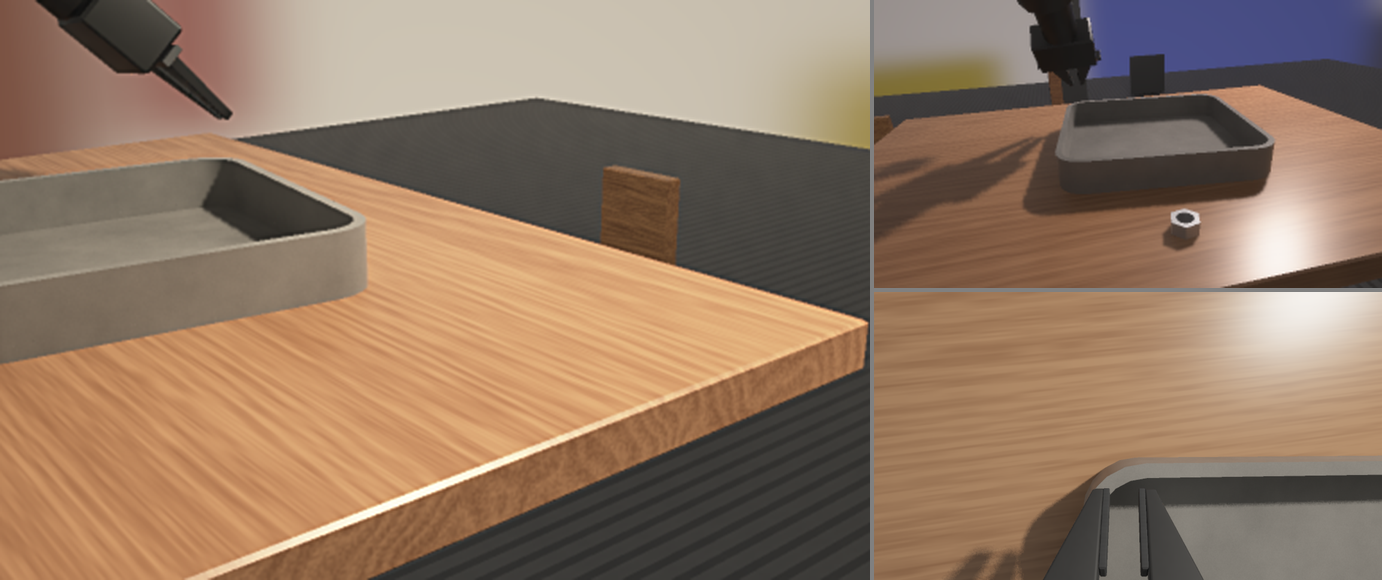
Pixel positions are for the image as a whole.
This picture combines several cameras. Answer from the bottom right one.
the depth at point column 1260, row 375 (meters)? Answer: 0.202
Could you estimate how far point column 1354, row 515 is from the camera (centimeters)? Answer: 20.6
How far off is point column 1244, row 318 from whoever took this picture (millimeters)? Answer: 201
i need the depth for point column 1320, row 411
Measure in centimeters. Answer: 20.7
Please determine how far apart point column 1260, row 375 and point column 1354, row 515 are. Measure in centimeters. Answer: 11.3
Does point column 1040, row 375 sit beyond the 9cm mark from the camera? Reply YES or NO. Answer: YES
